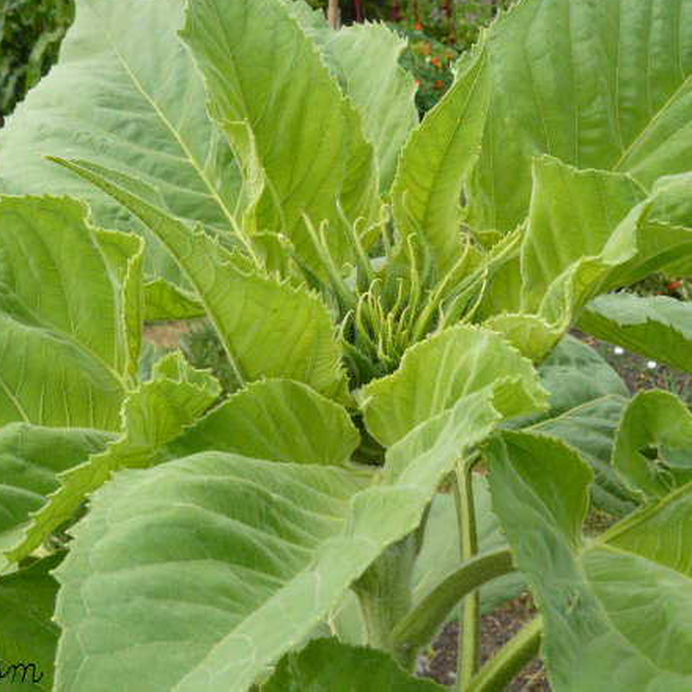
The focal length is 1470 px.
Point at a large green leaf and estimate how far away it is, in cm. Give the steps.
Position in the image: (239, 298)
Edge pixels: (57, 159), (343, 392)
Span in pixels = sqrt((343 - 57)^2 + (392 - 159)^2) = 369 px
Physical span ≈ 13.8 cm
Depth = focal length * physical span / span in pixels = 1470 * 13.8 / 369 = 55.0 cm
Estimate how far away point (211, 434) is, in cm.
54.5
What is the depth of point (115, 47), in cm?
76.4
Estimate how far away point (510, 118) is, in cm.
68.1
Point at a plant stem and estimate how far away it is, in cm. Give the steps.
Position in the image: (445, 603)
Edge pixels: (395, 650), (507, 549)
Span in pixels = sqrt((507 - 395)^2 + (650 - 549)^2) = 151 px
Physical span ≈ 6.6 cm
Depth = focal length * physical span / span in pixels = 1470 * 6.6 / 151 = 64.3 cm
